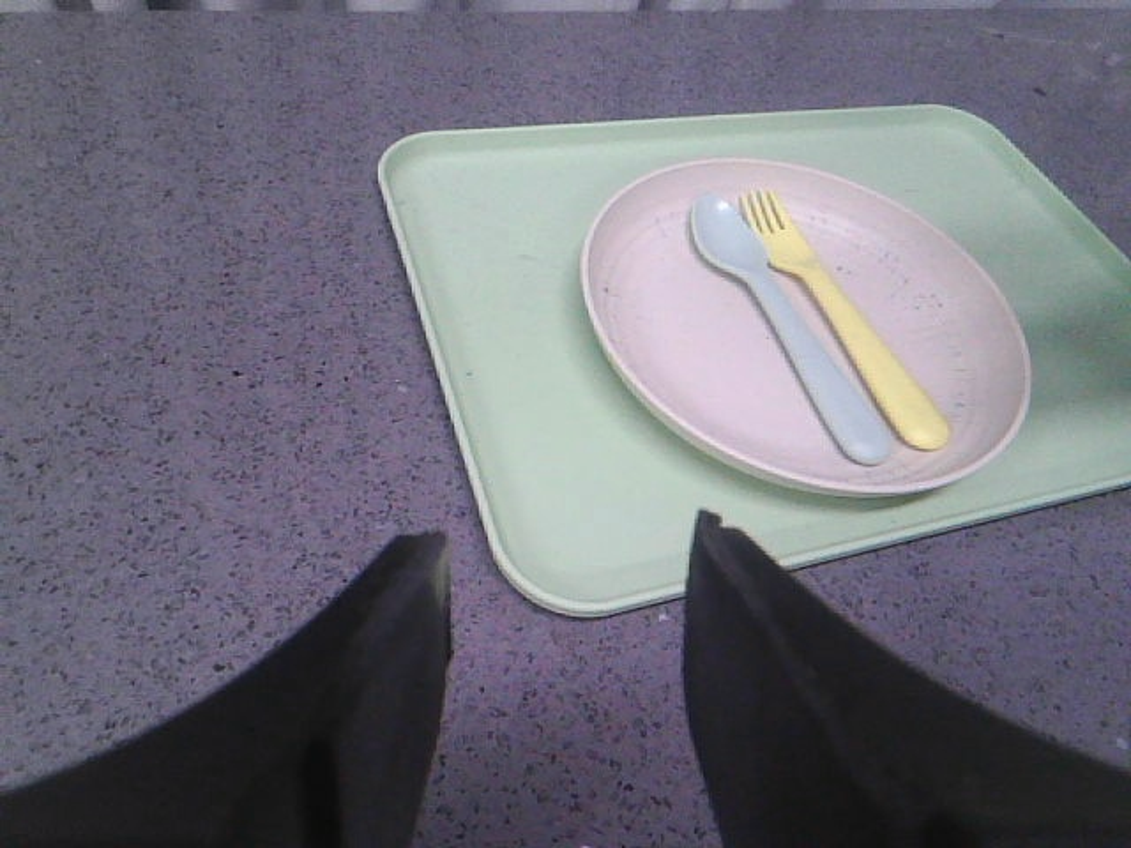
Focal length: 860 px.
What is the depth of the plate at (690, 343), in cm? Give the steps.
Physical size ~ 19.4 cm
Edge pixels: (595, 224), (1014, 433)
Size in the image = sqrt((1014 - 595)**2 + (433 - 224)**2) = 468 px
Distance from the camera = focal length * physical size / size in the image = 860 * 19.4 / 468 = 35.6 cm
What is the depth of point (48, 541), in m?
0.285
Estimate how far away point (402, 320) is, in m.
0.371
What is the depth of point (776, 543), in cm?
32.6
